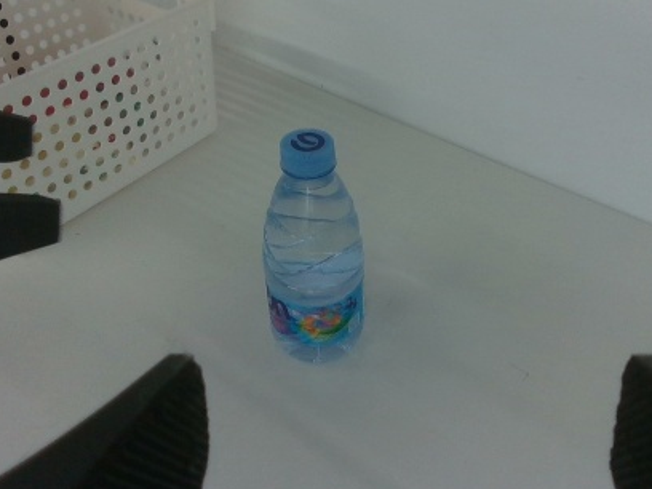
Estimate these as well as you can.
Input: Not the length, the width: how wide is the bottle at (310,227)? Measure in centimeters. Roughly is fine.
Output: 6cm
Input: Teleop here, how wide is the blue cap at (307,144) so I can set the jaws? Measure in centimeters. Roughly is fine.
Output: 3cm
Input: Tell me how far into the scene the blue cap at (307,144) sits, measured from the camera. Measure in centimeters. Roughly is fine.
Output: 41cm
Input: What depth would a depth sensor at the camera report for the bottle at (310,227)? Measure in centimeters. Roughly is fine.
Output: 42cm
